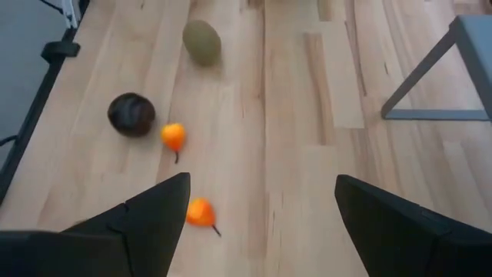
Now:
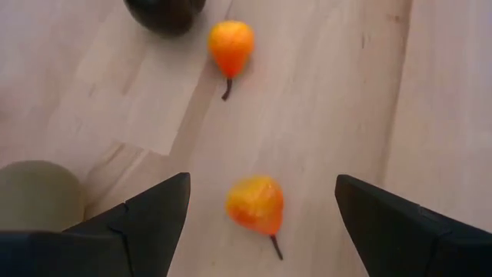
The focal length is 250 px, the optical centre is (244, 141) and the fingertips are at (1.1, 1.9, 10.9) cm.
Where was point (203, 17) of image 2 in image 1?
[155, 124]
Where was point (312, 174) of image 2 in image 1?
[228, 190]
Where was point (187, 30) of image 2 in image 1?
[149, 132]
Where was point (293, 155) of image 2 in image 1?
[217, 182]
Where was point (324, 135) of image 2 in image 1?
[231, 169]
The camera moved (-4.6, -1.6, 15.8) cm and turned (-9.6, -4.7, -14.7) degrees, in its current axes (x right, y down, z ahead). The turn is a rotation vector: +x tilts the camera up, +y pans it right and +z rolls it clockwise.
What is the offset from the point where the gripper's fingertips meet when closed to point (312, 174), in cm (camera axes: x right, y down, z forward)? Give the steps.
In image 1: (228, 190)
Lens distortion: small
Corrected for the turn = (228, 190) rotated by (9.6, 4.7, 14.7) degrees = (242, 145)
Disparity in x = 242 - 312 = -70 px
Pixels from centre = 242 - 244 = -2 px
Depth = (focal length · move right - pixels from centre · move ahead) / disparity = (250 · (-4.6) - (-2) · 15.8) / (-70) = (-1150 - (-31.6)) / (-70) = -1118.4 / (-70) = 16.0 cm
Right of the camera = (x - centre x) · depth / focal length = (312 - 244) · 16.0 / 250 = 4.4 cm
Down from the camera = (y - centre y) · depth / focal length = (174 - 141) · 16.0 / 250 = 2.1 cm
From the fingertips = (right, down, depth) - fingertips = (4.4, 2.1, 16.0) - (1.1, 1.9, 10.9) = (3.3, 0.2, 5.1) cm
Would the fingertips close on that exact spot? no
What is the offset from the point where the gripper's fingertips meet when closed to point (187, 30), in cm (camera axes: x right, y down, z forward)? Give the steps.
In image 1: (149, 132)
Lens distortion: small
Corrected for the turn = (149, 132) rotated by (9.6, 4.7, 14.7) degrees = (180, 69)
Disparity in y = 69 - 30 = 39 px
Pixels from centre = 69 - 141 = -72 px
Depth = (focal length · move down - pixels from centre · move ahead) / disparity = (250 · (-1.6) - (-72) · 15.8) / 39 = (-400 - (-1137.6)) / 39 = 737.6 / 39 = 18.9 cm
Right of the camera = (x - centre x) · depth / focal length = (187 - 244) · 18.9 / 250 = -4.3 cm
Down from the camera = (y - centre y) · depth / focal length = (30 - 141) · 18.9 / 250 = -8.4 cm
From the fingertips = (right, down, depth) - fingertips = (-4.3, -8.4, 18.9) - (1.1, 1.9, 10.9) = (-5.4, -10.3, 8.0) cm
Would the fingertips close on that exact spot? no
